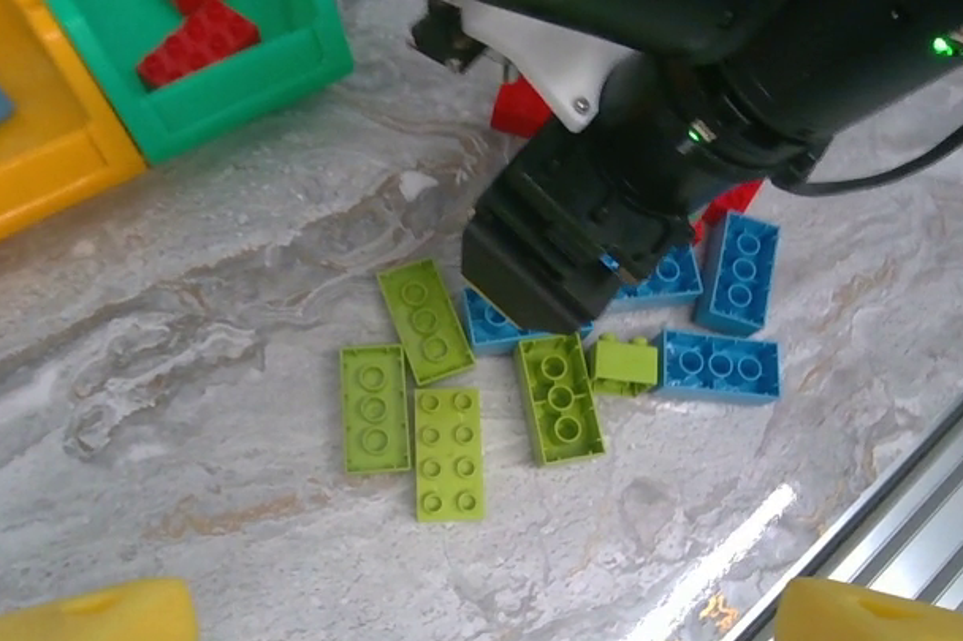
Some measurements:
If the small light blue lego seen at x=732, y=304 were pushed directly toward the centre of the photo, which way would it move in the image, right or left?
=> Left.
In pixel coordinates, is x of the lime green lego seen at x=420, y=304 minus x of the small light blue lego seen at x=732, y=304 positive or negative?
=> Negative.
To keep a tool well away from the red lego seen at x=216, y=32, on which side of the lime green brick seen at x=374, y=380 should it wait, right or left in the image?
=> Right.
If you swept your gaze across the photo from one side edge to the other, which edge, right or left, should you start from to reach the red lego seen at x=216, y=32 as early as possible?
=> Left.
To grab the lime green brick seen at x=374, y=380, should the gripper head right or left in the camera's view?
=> Left.
